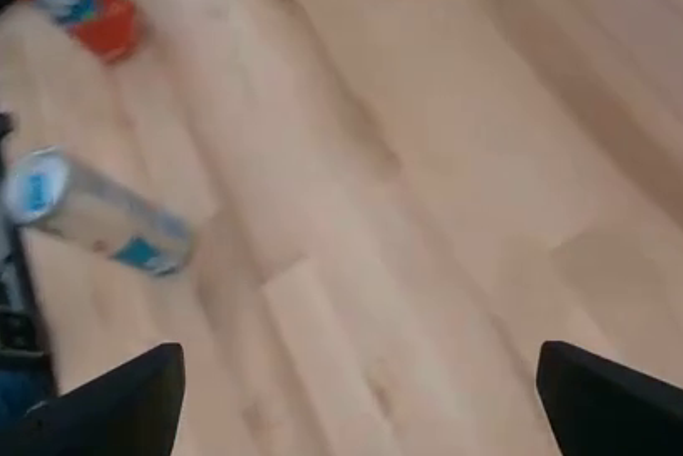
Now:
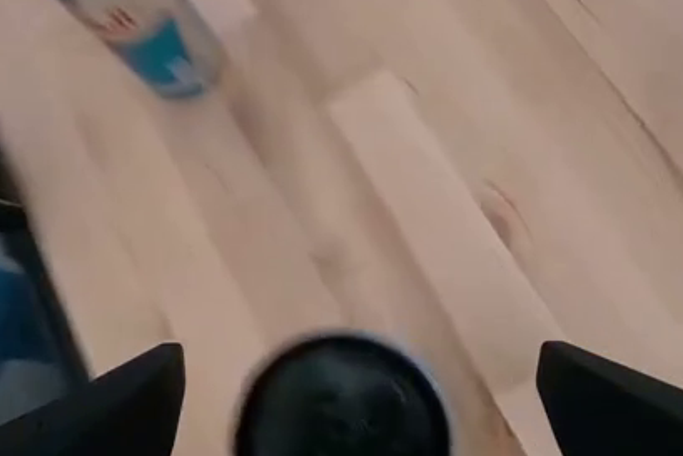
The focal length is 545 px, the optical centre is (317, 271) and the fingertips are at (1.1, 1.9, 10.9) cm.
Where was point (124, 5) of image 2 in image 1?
[102, 237]
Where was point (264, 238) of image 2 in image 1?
[210, 391]
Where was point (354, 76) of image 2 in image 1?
[284, 265]
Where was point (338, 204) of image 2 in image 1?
[264, 369]
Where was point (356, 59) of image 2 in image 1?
[288, 253]
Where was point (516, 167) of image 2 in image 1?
[398, 350]
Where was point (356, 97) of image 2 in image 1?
[283, 282]
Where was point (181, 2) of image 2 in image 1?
[151, 219]
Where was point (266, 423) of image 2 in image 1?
out of view
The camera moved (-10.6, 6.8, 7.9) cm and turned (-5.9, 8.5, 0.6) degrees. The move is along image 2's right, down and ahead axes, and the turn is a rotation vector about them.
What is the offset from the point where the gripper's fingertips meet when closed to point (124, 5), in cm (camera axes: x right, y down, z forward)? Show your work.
In image 1: (102, 237)
Lens distortion: small
With the camera's turn undone = (102, 237) rotated by (5.9, -8.5, -0.6) degrees = (-2, 178)
Parallax in y = 178 − 5 = 173 px
Pixels from centre = 178 − 271 = -93 px
Depth = (focal length × move down − pixels from centre × move ahead) ÷ parallax = (545 × 6.8 − (-93) × 7.9) ÷ 173 = (3706 − (-734.7)) ÷ 173 = 4440.7 ÷ 173 = 25.7 cm
Right of the camera = (x − centre x) × depth ÷ focal length = (124 − 317) × 25.7 ÷ 545 = -9.1 cm
Down from the camera = (y − centre y) × depth ÷ focal length = (5 − 271) × 25.7 ÷ 545 = -12.5 cm
From the fingertips = (right, down, depth) − fingertips = (-9.1, -12.5, 25.7) − (1.1, 1.9, 10.9) = (-10.2, -14.4, 14.8) cm
Between the fingers? no
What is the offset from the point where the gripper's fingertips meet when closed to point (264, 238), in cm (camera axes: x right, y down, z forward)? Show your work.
In image 1: (210, 391)
Lens distortion: small
With the camera's turn undone = (210, 391) rotated by (5.9, -8.5, -0.6) degrees = (127, 338)
Parallax in x = 127 − 264 = -137 px
Pixels from centre = 127 − 317 = -190 px
Depth = (focal length × move right − pixels from centre × move ahead) ÷ parallax = (545 × (-10.6) − (-190) × 7.9) ÷ (-137) = (-5777 − (-1501)) ÷ (-137) = -4276 ÷ (-137) = 31.2 cm
Right of the camera = (x − centre x) × depth ÷ focal length = (264 − 317) × 31.2 ÷ 545 = -3.0 cm
Down from the camera = (y − centre y) × depth ÷ focal length = (238 − 271) × 31.2 ÷ 545 = -1.9 cm
From the fingertips = (right, down, depth) − fingertips = (-3.0, -1.9, 31.2) − (1.1, 1.9, 10.9) = (-4.1, -3.8, 20.3) cm
Between the fingers? no
